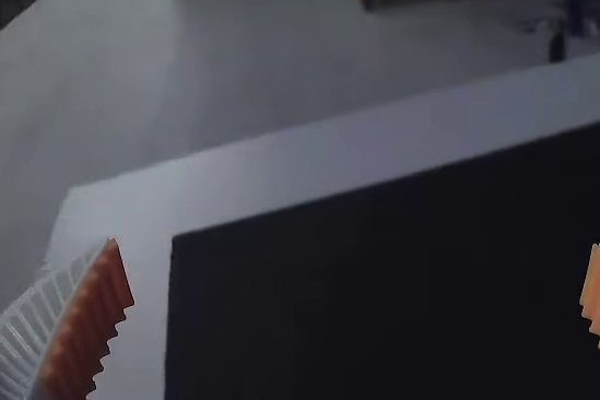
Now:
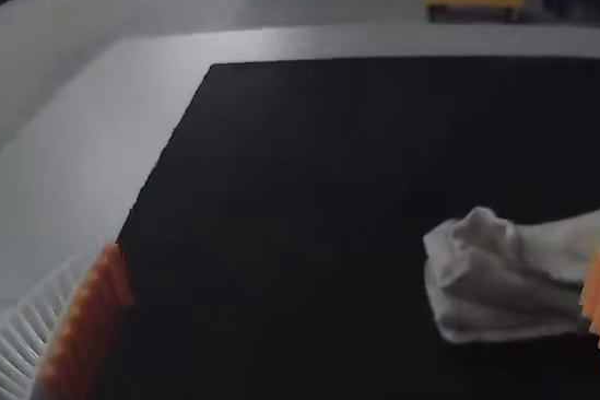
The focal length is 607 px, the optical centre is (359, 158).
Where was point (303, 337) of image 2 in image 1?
out of view
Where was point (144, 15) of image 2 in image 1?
[80, 62]
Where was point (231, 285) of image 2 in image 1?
out of view
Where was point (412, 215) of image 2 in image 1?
out of view
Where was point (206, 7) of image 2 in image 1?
[138, 39]
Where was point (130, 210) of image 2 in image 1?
out of view
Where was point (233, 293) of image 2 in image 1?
out of view
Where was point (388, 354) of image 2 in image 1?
out of view
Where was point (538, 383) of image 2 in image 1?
out of view
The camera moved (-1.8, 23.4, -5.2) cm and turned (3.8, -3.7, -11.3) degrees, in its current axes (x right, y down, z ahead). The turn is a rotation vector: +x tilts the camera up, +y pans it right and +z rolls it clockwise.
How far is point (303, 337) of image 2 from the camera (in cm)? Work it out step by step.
Match in image 1: out of view, so can't triangulate
Depth by eye ≈ 37.3 cm
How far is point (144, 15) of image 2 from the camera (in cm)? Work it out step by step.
Match in image 1: (80, 62)
Lens distortion: too large to triangulate
Depth by eye ≈ 369.4 cm
